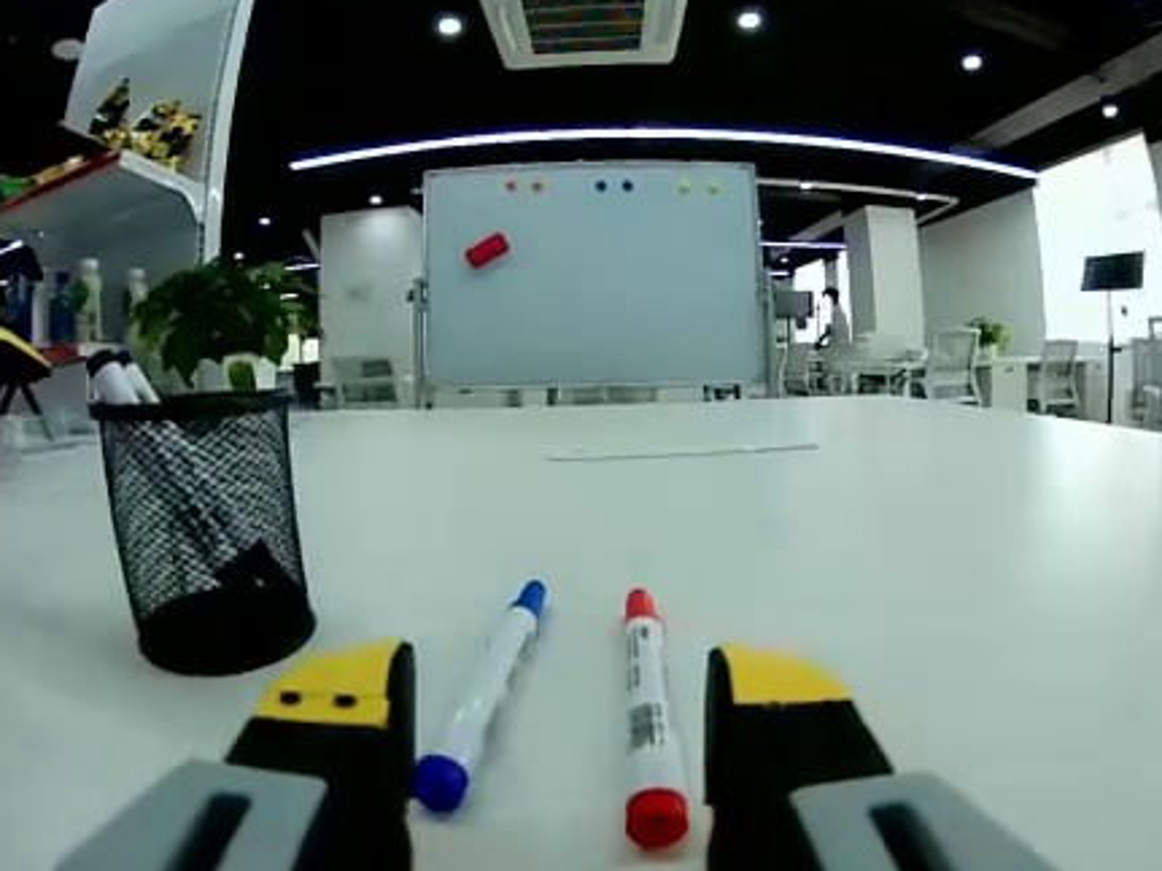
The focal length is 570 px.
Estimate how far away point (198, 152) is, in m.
1.059
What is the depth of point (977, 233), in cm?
521.8
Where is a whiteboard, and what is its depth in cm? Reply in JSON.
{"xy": [594, 276], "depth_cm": 142.2}
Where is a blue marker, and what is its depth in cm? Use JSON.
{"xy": [481, 691], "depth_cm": 14.3}
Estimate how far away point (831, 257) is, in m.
6.216
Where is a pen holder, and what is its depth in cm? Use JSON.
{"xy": [211, 532], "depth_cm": 15.8}
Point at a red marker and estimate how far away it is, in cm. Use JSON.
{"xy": [645, 710], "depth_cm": 12.8}
